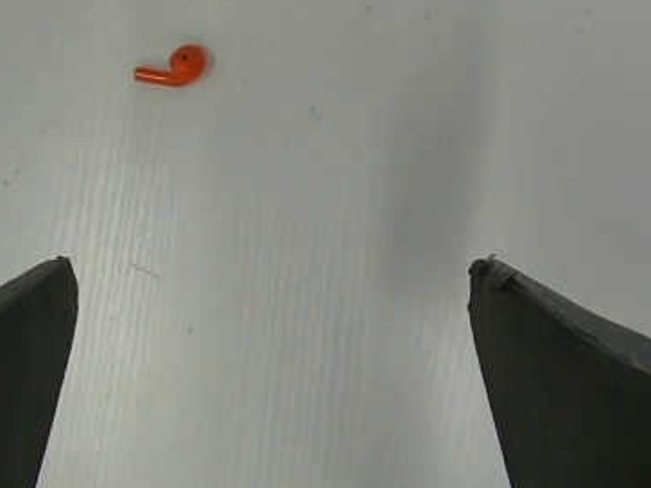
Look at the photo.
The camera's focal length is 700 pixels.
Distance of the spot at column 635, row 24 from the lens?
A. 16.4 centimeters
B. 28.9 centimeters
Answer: B
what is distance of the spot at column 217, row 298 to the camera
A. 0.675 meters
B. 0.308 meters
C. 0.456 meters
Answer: B
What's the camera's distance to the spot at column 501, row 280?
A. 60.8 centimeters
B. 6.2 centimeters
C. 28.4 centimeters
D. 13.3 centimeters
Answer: D
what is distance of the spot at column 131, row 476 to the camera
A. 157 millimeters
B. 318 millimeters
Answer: B
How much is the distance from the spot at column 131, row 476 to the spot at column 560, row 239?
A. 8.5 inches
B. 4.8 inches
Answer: A
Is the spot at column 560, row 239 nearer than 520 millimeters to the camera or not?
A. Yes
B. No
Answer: A
